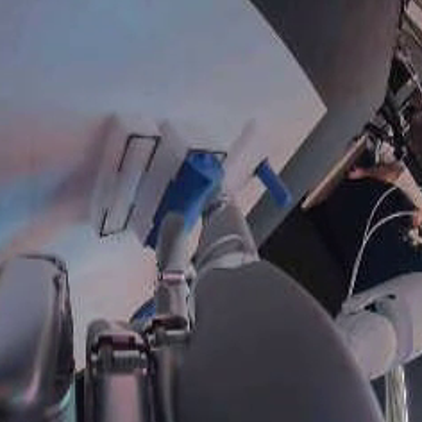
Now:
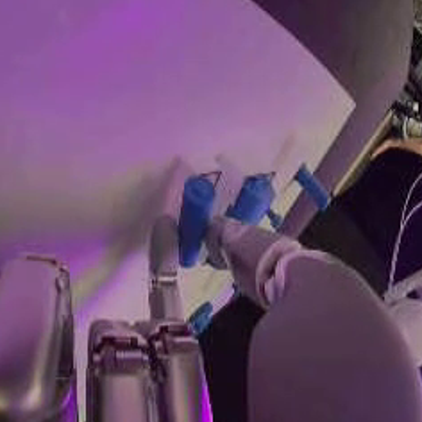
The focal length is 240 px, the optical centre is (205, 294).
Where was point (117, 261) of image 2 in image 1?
[48, 231]
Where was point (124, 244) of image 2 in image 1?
[54, 211]
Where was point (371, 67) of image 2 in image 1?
[346, 74]
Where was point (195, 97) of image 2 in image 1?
[137, 52]
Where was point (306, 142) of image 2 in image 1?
[268, 133]
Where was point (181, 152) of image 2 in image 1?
[117, 110]
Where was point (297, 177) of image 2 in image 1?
[259, 172]
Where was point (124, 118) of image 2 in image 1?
[51, 63]
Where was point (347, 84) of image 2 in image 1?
[320, 87]
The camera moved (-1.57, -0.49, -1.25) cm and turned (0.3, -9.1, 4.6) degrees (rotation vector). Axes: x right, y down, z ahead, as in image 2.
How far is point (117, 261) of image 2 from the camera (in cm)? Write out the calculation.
Match in image 1: (48, 231)
Lens distortion: too large to triangulate
Depth by eye ~ 12.7 cm
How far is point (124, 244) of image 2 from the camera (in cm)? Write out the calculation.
Match in image 1: (54, 211)
Lens distortion: too large to triangulate
Depth by eye ~ 12.2 cm
